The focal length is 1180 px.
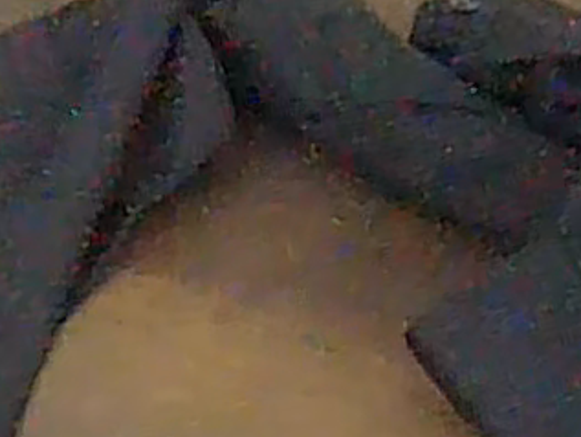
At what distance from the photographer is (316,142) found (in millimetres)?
409

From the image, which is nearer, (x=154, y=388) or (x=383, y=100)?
(x=154, y=388)

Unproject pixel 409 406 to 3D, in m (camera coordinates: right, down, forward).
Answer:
(0.034, 0.054, 0.337)

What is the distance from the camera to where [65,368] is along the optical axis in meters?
0.344

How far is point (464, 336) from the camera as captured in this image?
1.173 ft

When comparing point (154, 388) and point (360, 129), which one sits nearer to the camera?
point (154, 388)

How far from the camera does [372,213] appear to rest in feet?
1.286

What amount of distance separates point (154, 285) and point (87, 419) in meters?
0.048

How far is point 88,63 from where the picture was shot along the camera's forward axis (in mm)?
425

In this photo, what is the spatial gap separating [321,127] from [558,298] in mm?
104

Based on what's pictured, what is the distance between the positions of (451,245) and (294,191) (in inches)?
2.21

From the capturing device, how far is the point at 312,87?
42.1 cm

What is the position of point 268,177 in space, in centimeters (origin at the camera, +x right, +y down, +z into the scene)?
(-0.7, -1.4, 40.0)

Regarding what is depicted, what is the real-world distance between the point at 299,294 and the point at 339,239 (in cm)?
2.6

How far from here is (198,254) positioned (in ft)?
1.247

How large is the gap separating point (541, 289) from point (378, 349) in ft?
0.185

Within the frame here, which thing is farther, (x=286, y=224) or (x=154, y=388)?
(x=286, y=224)

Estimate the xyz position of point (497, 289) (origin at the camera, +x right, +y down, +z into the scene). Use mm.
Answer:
(65, 22, 366)

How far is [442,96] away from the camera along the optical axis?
0.415m

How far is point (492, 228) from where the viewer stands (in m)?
0.382

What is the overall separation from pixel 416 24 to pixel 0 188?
0.519 feet
